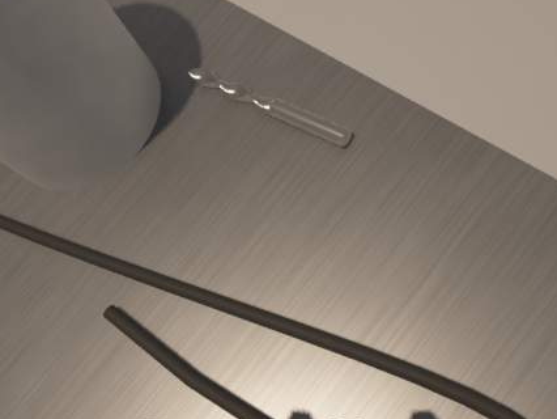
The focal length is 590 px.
Guess how far the mug located at (37, 70) is from the lens. In millimeters, please. Tell me briefly. -> I'd estimate 220 mm.
How far does the camera sit from the point at (178, 284) (millimeters)? Tell me briefly. -> 251 mm.
Which is nearer to the camera, would you say: the point at (513, 77) or the point at (466, 333)? Tell me briefly. -> I'd say the point at (466, 333).
Depth reading at the point at (169, 127) (millimeters)? Tell me briefly. -> Looks like 290 mm.
